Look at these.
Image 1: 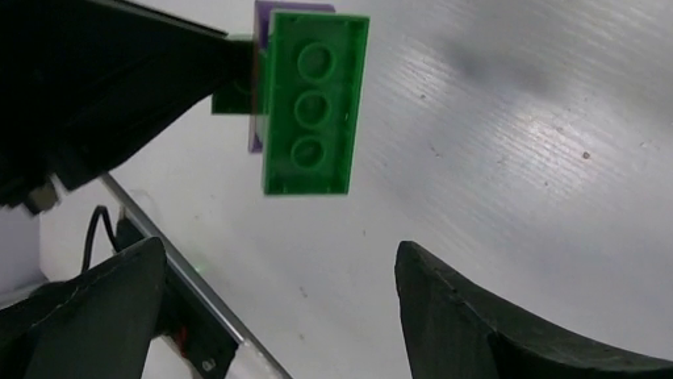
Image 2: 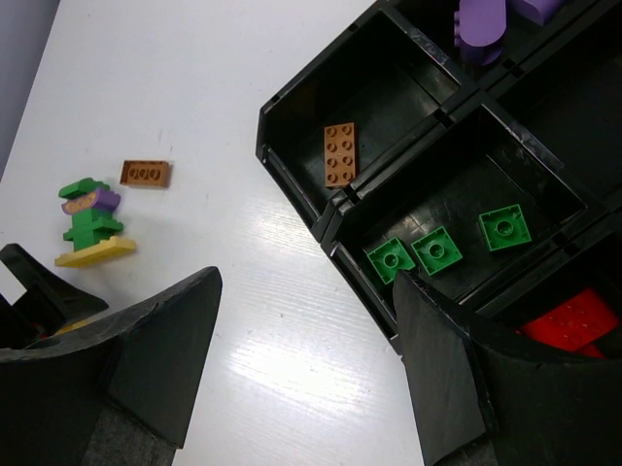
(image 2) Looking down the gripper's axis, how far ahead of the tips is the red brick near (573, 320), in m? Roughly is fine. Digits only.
0.05

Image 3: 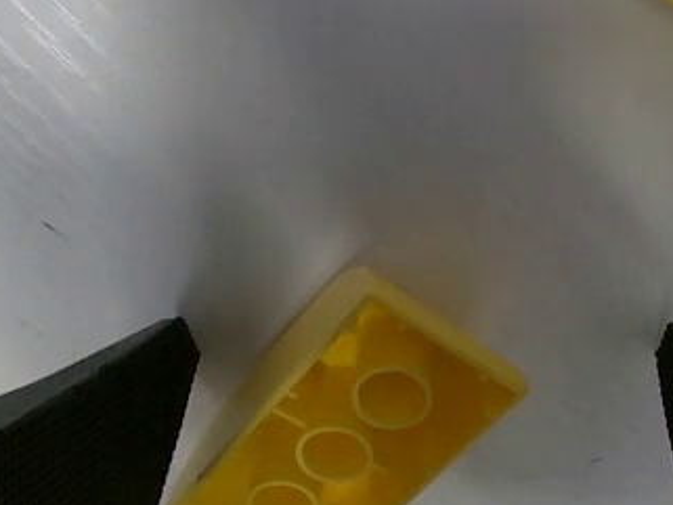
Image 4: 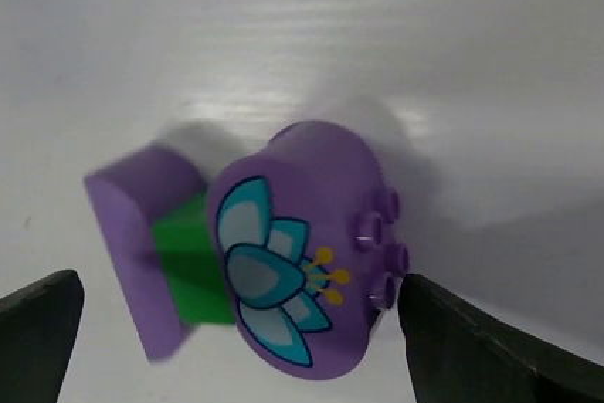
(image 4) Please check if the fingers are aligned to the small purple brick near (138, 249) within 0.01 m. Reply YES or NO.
NO

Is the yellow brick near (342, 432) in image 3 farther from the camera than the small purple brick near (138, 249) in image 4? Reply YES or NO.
NO

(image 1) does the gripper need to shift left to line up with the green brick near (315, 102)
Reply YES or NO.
NO

